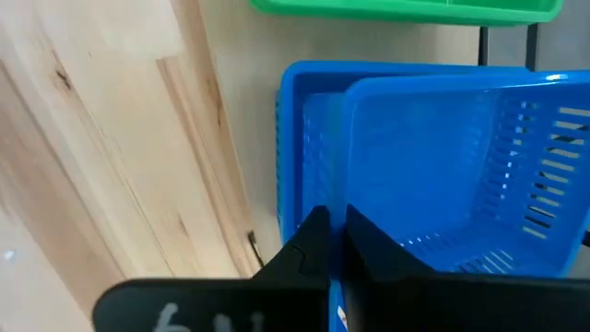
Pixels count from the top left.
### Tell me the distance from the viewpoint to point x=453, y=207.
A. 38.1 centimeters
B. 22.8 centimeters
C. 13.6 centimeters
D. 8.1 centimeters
B. 22.8 centimeters

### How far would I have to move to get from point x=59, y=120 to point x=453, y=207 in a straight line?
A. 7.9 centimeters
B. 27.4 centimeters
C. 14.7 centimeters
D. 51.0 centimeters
B. 27.4 centimeters

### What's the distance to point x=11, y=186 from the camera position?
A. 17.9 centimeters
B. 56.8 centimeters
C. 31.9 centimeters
A. 17.9 centimeters

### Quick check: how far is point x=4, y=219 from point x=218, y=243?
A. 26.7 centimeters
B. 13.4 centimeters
B. 13.4 centimeters

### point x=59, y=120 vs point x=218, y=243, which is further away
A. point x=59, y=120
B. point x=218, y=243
B. point x=218, y=243

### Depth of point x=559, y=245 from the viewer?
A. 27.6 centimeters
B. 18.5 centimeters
B. 18.5 centimeters

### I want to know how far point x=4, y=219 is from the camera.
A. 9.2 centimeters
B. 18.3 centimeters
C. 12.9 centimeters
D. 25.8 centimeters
B. 18.3 centimeters

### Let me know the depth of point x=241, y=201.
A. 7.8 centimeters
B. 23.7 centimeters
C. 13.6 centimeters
B. 23.7 centimeters

